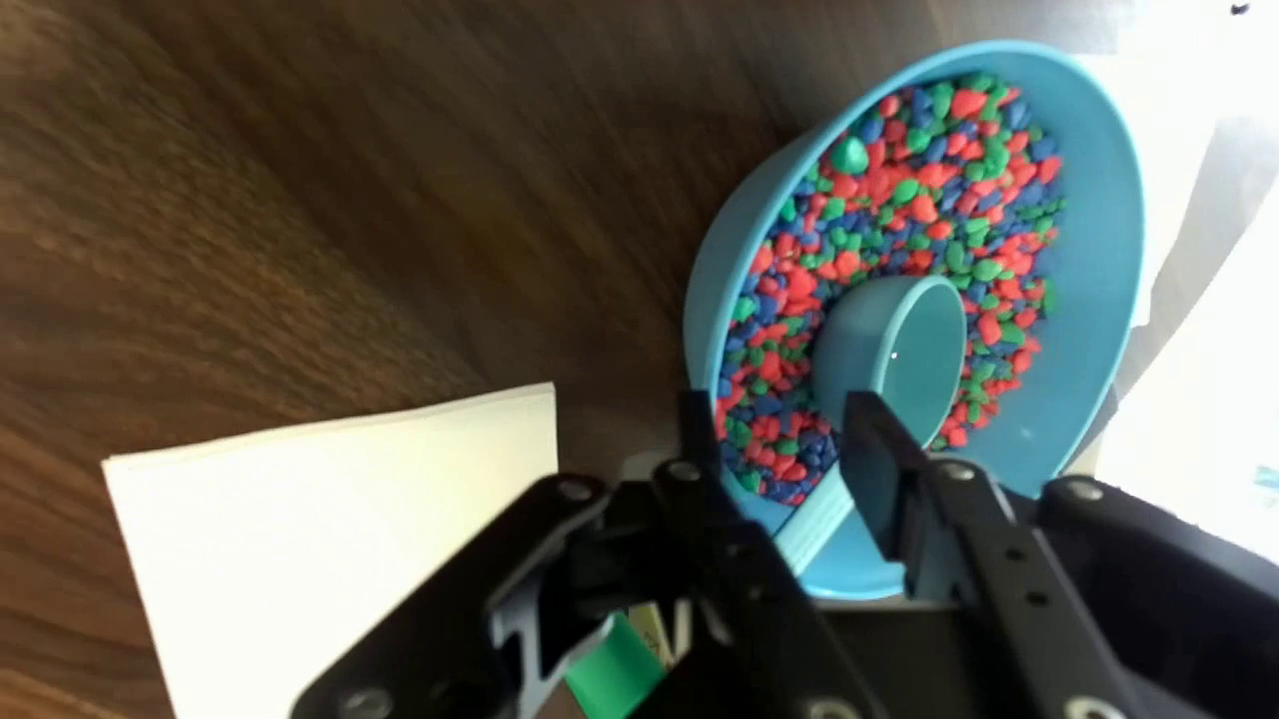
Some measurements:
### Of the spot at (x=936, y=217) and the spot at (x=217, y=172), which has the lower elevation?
the spot at (x=217, y=172)

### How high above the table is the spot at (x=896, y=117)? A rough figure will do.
21 millimeters

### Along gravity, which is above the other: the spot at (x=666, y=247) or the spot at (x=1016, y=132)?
the spot at (x=1016, y=132)

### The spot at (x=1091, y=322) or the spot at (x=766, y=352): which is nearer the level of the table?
the spot at (x=766, y=352)

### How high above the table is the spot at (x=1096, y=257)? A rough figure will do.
50 millimeters

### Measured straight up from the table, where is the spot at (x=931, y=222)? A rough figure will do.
26 millimeters

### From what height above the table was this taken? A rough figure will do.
208 millimeters

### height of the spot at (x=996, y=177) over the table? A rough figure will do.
32 millimeters

